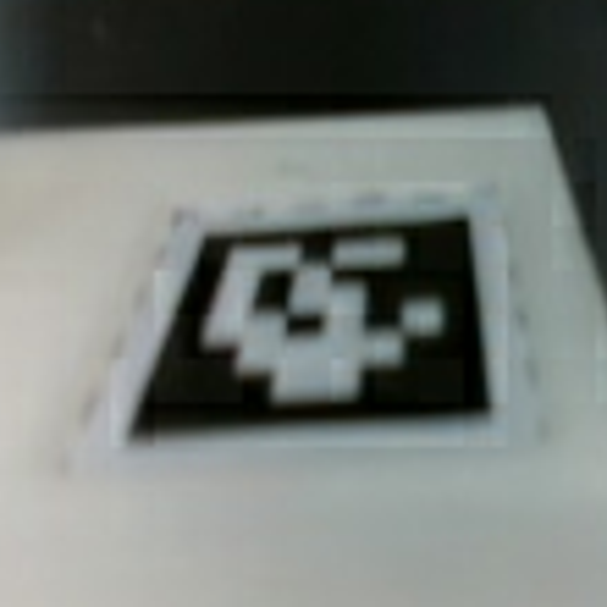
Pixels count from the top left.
The actual distance between the surface at 554,85 and the surface at 46,91 is close to 7.9 centimeters.
The actual distance between the surface at 8,68 and the surface at 366,41 is close to 5.6 centimeters.
The actual distance between the surface at 223,107 and the surface at 427,52 is close to 3.2 centimeters.
The camera depth at the surface at 46,91 is 14.3 centimeters.
The camera depth at the surface at 311,19 is 13.3 centimeters.
From where the picture was taken, the surface at 223,107 is about 13.9 centimeters away.
Along the camera's viewing axis, the surface at 366,41 is 13.3 centimeters out.
